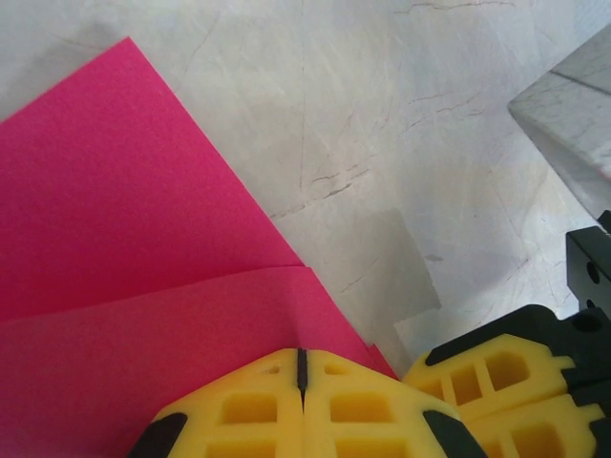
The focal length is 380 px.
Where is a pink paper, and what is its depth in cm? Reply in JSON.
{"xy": [124, 205], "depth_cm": 6.7}
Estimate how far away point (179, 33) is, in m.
0.071
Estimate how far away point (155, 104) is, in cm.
6.8
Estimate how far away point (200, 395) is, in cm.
6.9
